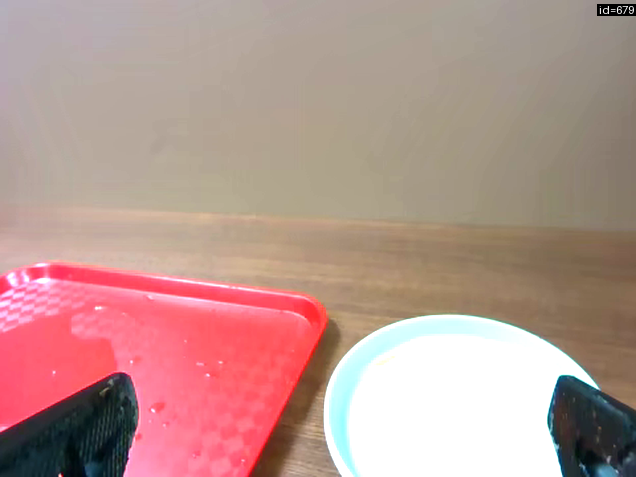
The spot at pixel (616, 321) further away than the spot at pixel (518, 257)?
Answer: No.
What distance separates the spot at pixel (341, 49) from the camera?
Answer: 54.3 centimeters.
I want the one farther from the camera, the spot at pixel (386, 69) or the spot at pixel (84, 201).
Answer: The spot at pixel (84, 201).
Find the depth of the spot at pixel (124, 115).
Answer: 67.0 centimeters.
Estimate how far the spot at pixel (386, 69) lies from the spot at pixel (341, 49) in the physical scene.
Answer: 6.3 centimeters.
